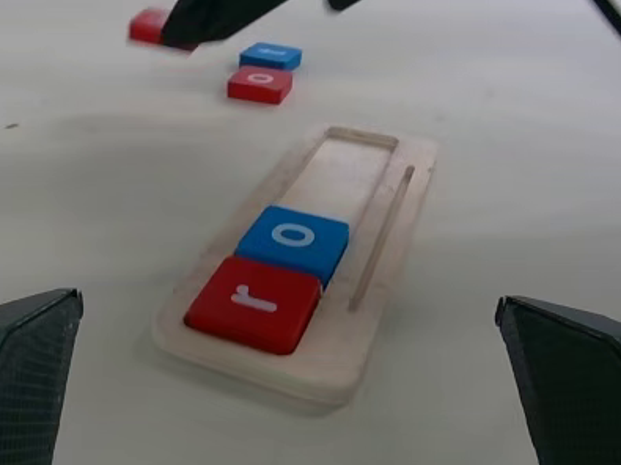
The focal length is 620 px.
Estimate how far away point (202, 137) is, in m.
0.31
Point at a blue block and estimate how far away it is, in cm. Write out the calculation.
Pixel: (269, 54)
Opposite edges: (240, 52), (301, 60)
Size in the image = √((301 - 240)² + (60 - 52)²) = 62 px
Real size ≈ 3.7 cm
Depth = focal length × real size / size in the image = 620 × 3.7 / 62 = 37.0 cm
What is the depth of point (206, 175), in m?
0.28
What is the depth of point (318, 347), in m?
0.18
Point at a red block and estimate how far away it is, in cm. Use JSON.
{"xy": [260, 84], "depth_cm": 34.5}
